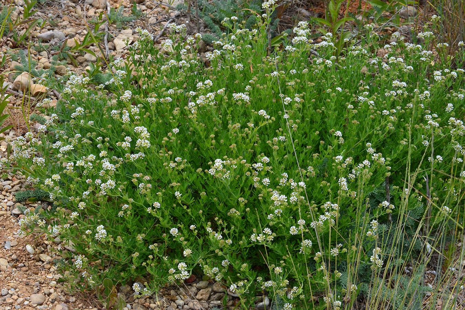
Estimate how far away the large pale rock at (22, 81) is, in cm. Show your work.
Opposite edges: (13, 81), (33, 81)
Physical span ~ 23.1 cm
Span in pixels = 33 - 13 = 20 px
Focal length ~ 430 px
Distance = focal length * physical span / span in pixels = 430 * 23.1 / 20 = 496.6 cm
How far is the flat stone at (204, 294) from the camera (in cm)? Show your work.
Opposite edges: (197, 293), (211, 293)
Physical span ~ 11.3 cm
Span in pixels = 211 - 197 = 14 px
Distance = focal length * physical span / span in pixels = 430 * 11.3 / 14 = 347.1 cm
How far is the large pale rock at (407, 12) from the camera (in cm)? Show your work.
Opposite edges: (398, 12), (416, 12)
Physical span ~ 28.7 cm
Span in pixels = 416 - 398 = 18 px
Distance = focal length * physical span / span in pixels = 430 * 28.7 / 18 = 685.6 cm
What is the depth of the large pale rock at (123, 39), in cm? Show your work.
Opposite edges: (113, 43), (132, 30)
Physical span ~ 31.3 cm
Span in pixels = sqrt((132 - 113)**2 + (43 - 30)**2) = 23 px
Distance = focal length * physical span / span in pixels = 430 * 31.3 / 23 = 585.2 cm
